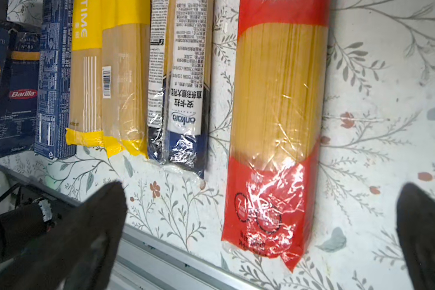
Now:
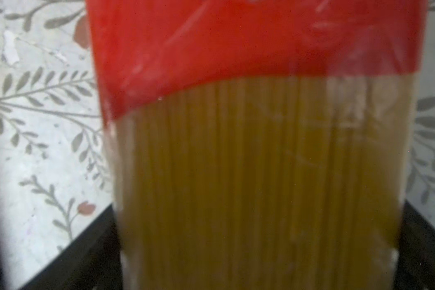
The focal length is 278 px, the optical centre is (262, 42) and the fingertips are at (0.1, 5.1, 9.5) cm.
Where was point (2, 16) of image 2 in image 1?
[225, 18]
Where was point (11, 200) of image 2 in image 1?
[217, 80]
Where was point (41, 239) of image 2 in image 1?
[223, 96]
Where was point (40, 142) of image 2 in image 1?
[228, 59]
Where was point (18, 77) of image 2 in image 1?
[226, 37]
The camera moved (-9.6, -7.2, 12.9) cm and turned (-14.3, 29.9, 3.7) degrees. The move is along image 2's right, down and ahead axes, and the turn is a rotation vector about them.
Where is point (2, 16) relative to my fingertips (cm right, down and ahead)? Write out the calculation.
Same point in image 1: (225, 18)
Lens distortion: small
With the camera's turn undone = (225, 18) rotated by (14.3, -29.9, -3.7) degrees = (34, -64)
Disparity in y = -64 - 16 = -80 px
Pixels from centre = -64 - 42 = -106 px
Depth = (focal length × move down - pixels from centre × move ahead) / disparity = (278 × (-7.2) - (-106) × 12.9) / (-80) = (-2001.6 - (-1367.4)) / (-80) = -634.2 / (-80) = 7.9 cm
Right of the camera = (x - centre x) × depth / focal length = (2 - 262) × 7.9 / 278 = -7.4 cm
Down from the camera = (y - centre y) × depth / focal length = (16 - 42) × 7.9 / 278 = -0.7 cm
Offset = (right, down, depth) - fingertips = (-7.4, -0.7, 7.9) - (0.1, 5.1, 9.5) = (-7.5, -5.8, -1.6) cm
Is that point where the fingertips would close? no
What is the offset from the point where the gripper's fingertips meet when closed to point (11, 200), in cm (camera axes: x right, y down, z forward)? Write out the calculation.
Same point in image 1: (217, 80)
Lens distortion: small
With the camera's turn undone = (217, 80) rotated by (14.3, -29.9, -3.7) degrees = (37, 19)
Disparity in y = 19 - 200 = -181 px
Pixels from centre = 19 - 42 = -23 px
Depth = (focal length × move down - pixels from centre × move ahead) / disparity = (278 × (-7.2) - (-23) × 12.9) / (-181) = (-2001.6 - (-296.7)) / (-181) = -1704.9 / (-181) = 9.4 cm
Right of the camera ≈ -8.5 cm
Down from the camera ≈ 5.0 cm
Offset = (right, down, depth) - fingertips = (-8.5, 5.0, 9.4) - (0.1, 5.1, 9.5) = (-8.6, -0.1, -0.1) cm
Is that point where the fingertips would close? no
